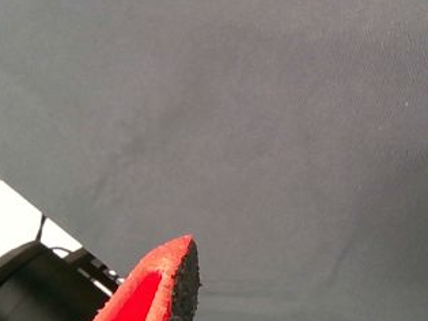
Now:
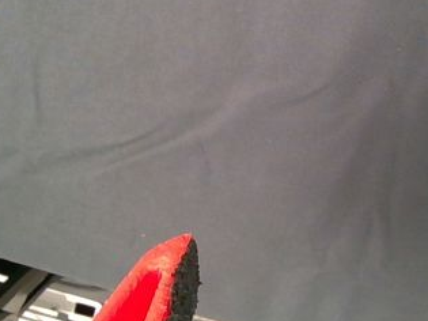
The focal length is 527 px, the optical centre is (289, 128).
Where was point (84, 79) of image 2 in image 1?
[390, 269]
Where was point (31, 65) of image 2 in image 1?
[347, 240]
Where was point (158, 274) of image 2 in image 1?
on the gripper
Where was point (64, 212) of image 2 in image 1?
out of view
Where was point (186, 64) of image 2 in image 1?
out of view
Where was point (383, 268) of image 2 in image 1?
out of view
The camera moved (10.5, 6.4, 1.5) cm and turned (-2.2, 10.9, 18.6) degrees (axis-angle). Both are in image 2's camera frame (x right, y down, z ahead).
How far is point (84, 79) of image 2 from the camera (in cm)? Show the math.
Same point in image 1: (390, 269)
Lens distortion: small
Without the rotation = (390, 269) rotated by (2.2, -10.9, -18.6) degrees = (325, 222)
Shift in x = 325 - 84 = 241 px
Pixels from centre = 325 - 289 = 36 px
Depth = (focal length * move right - pixels from centre * move ahead) / shift = (527 * 10.5 - 36 * 1.5) / 241 = (5533.5 - 54) / 241 = 5479.5 / 241 = 22.7 cm
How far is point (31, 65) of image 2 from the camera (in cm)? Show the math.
Same point in image 1: (347, 240)
Lens distortion: small
Without the rotation = (347, 240) rotated by (2.2, -10.9, -18.6) degrees = (277, 211)
Shift in x = 277 - 31 = 246 px
Pixels from centre = 277 - 289 = -12 px
Depth = (focal length * move right - pixels from centre * move ahead) / shift = (527 * 10.5 - (-12) * 1.5) / 246 = (5533.5 - (-18)) / 246 = 5551.5 / 246 = 22.6 cm
